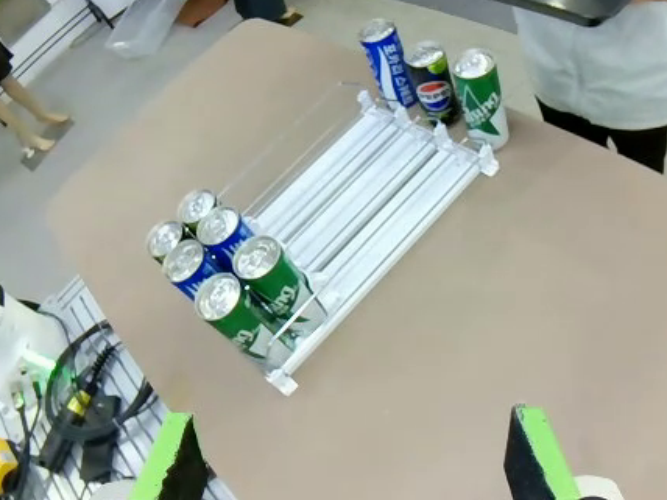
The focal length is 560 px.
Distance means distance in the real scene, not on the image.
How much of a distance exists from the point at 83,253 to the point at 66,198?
18.3cm

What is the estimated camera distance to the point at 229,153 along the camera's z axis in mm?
891

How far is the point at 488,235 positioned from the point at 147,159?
63.5 centimetres

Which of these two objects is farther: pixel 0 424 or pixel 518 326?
pixel 0 424

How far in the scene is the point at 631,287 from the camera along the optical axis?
537 millimetres

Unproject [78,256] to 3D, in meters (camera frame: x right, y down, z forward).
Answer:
(-0.437, 0.012, 0.904)

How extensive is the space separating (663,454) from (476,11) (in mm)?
2265

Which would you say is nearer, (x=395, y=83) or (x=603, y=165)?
(x=603, y=165)

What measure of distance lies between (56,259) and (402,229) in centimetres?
231.0

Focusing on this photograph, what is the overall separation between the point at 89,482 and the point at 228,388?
0.378 metres

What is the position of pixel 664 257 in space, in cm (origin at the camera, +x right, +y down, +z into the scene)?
(35.6, 1.0, 53.7)

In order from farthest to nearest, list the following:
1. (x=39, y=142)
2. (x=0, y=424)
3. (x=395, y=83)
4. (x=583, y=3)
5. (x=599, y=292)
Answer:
(x=39, y=142), (x=0, y=424), (x=395, y=83), (x=599, y=292), (x=583, y=3)

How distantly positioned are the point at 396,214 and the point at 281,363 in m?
0.231

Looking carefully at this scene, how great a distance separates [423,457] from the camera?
528 mm

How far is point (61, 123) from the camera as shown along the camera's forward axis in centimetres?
320.9

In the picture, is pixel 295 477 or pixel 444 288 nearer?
pixel 295 477

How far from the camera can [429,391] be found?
562mm

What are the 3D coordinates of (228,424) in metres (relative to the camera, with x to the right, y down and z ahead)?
(-0.123, 0.201, 0.627)

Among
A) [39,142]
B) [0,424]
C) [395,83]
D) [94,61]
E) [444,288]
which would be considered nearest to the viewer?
[444,288]

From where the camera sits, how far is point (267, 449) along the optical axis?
0.593 metres

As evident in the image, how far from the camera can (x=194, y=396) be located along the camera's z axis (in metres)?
0.665

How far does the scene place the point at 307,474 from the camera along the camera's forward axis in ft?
1.841

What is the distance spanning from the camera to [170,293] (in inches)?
30.41
